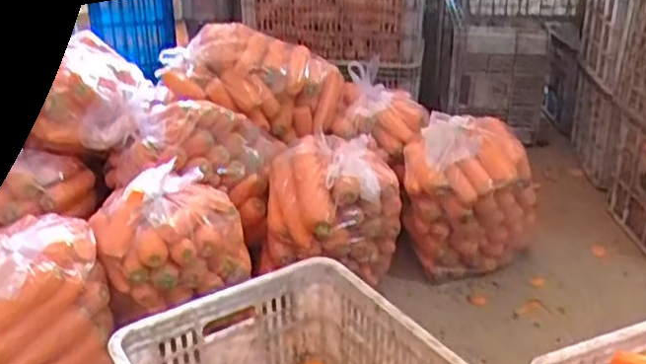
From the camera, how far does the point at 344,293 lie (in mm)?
1051

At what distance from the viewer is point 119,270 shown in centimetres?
116.7

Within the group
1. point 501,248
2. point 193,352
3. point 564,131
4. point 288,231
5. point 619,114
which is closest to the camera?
point 193,352

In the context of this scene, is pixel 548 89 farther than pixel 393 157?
Yes

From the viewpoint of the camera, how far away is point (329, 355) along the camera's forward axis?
1151 mm

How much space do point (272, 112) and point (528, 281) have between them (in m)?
0.704

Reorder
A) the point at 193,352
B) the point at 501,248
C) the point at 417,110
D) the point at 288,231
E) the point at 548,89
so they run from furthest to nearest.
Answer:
the point at 548,89 → the point at 417,110 → the point at 501,248 → the point at 288,231 → the point at 193,352

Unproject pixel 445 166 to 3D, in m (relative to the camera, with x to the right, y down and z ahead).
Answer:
(0.256, -0.033, 1.456)

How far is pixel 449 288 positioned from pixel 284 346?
20.52 inches

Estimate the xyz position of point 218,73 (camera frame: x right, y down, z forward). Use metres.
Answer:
(-0.240, -0.249, 1.596)

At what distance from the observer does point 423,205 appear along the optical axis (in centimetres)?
145.2

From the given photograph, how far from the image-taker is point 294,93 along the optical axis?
1663 mm

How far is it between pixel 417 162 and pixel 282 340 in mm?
530

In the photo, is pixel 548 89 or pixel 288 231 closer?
pixel 288 231

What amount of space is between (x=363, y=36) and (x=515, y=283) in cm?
117.5

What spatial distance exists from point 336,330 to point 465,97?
159.7 cm

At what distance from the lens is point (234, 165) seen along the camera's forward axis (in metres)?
1.499

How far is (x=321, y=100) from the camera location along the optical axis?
1.751 meters

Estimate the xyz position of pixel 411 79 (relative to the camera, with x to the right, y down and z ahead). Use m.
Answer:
(0.306, -0.353, 2.391)

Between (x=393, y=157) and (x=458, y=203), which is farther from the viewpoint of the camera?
(x=393, y=157)

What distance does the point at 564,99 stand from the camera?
103.03 inches

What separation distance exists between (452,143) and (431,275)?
299 millimetres

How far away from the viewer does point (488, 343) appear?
1.357 metres
